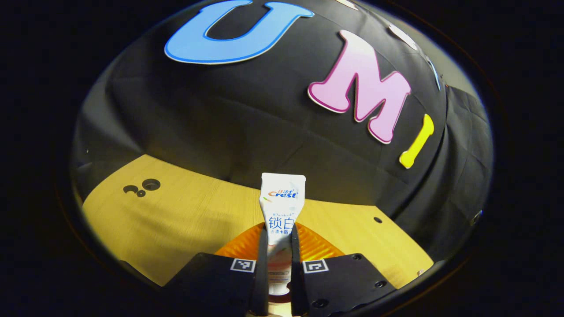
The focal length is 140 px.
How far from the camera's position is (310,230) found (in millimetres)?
115

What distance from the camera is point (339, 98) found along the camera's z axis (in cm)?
28.4

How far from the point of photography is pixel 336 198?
49.7 centimetres

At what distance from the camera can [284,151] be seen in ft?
1.142

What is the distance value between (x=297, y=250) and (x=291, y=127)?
281mm

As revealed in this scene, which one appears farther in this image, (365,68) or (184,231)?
(365,68)

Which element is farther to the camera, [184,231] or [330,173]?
[330,173]

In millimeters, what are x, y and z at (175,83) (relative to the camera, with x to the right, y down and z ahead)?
(-234, -197, 197)

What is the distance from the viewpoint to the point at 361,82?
0.868 feet

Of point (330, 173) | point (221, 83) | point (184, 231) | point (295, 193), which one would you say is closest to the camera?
point (295, 193)

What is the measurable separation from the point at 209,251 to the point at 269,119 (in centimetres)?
32.1

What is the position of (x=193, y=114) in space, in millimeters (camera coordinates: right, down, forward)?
(-198, -122, 257)

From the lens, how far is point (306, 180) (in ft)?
1.366

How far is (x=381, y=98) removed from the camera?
11.66 inches

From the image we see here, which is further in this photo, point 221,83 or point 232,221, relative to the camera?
point 232,221

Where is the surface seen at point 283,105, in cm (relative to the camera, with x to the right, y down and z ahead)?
(0.4, -13.6, 28.1)

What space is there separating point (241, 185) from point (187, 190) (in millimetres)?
168

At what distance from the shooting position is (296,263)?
6.7 cm

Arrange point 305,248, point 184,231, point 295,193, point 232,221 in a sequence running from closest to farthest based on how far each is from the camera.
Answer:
point 305,248 → point 295,193 → point 184,231 → point 232,221

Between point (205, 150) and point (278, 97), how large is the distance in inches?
8.95

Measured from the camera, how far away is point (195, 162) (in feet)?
1.121

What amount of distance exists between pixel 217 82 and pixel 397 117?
535 mm

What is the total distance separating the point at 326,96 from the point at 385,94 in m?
0.218
